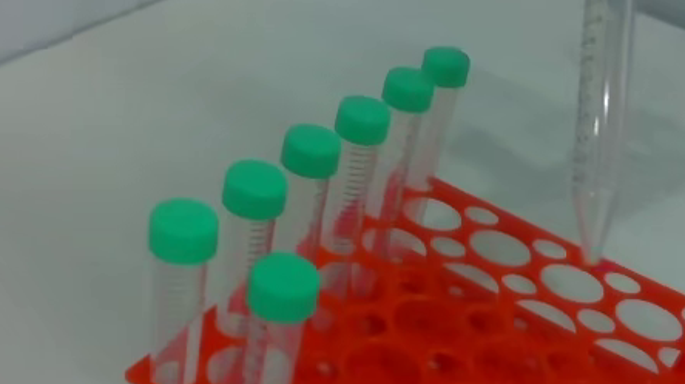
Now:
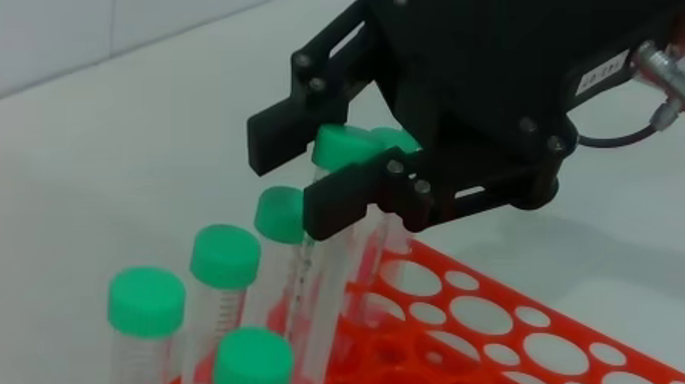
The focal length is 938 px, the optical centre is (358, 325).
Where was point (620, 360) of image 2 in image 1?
[635, 288]
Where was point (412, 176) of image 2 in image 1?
moved
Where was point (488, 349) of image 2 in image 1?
[506, 279]
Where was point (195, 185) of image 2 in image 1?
[223, 131]
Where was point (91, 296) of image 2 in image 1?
[129, 238]
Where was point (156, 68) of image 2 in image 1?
[183, 17]
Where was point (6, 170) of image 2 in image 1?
[44, 119]
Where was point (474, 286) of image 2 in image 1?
[493, 220]
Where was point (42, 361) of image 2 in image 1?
[86, 298]
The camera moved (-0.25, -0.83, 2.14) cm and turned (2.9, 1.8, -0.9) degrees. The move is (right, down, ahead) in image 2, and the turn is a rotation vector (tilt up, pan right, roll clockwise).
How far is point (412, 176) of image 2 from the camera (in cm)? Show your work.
Same point in image 1: it moved, so can't triangulate
Depth by eye ≈ 27.0 cm
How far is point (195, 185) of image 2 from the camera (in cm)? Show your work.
Same point in image 1: (223, 131)
Lens distortion: small
Corrected for the turn = (223, 131) rotated by (-2.9, -1.8, 0.9) degrees = (197, 177)
Shift in y = 177 - 185 = -8 px, too small to triangulate
Depth by eye ≈ 54.1 cm
